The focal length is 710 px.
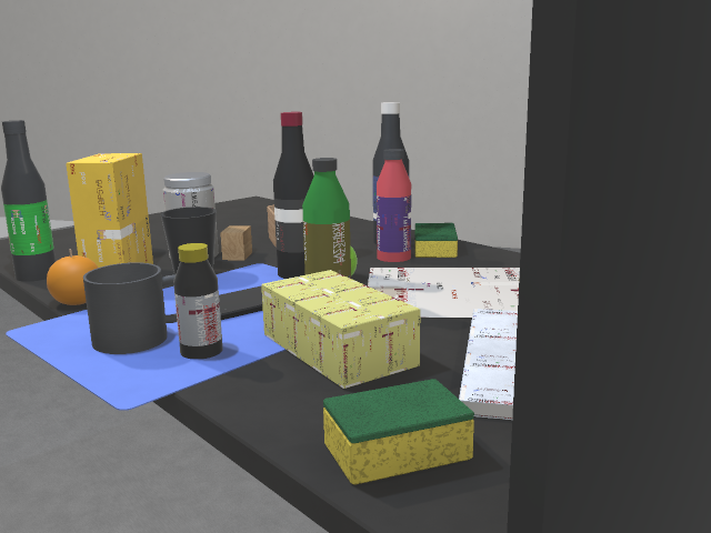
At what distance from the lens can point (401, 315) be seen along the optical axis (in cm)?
68.6

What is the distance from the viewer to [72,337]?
80.4cm

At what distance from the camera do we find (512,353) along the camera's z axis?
27.98 inches

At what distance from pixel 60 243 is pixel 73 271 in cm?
39.6

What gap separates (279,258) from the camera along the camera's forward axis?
39.68 inches

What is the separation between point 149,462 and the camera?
2.065 metres

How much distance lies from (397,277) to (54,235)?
0.692 metres

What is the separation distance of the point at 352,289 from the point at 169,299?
29.8cm

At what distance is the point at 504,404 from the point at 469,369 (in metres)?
0.074

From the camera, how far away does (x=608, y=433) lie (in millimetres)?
373

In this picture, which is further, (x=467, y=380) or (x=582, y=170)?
(x=467, y=380)

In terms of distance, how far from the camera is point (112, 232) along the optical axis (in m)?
0.965

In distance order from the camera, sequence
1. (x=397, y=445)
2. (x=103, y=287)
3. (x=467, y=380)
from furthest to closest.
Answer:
(x=103, y=287) > (x=467, y=380) > (x=397, y=445)

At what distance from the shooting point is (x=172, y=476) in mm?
1992

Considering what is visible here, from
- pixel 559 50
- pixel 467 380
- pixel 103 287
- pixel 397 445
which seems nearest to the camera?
pixel 559 50

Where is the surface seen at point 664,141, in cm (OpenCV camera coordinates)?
(14.9, -6.0, 35.0)

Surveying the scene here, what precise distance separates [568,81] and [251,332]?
1.904 feet

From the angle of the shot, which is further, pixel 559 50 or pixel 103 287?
pixel 103 287

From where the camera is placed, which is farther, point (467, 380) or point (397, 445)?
point (467, 380)

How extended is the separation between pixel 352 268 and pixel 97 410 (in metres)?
1.736

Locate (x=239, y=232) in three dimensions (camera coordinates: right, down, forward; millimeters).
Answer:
(-182, -53, 1101)

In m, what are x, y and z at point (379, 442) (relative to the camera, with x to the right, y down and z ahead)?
(0.017, 0.128, 0.515)

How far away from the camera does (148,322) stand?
759 mm
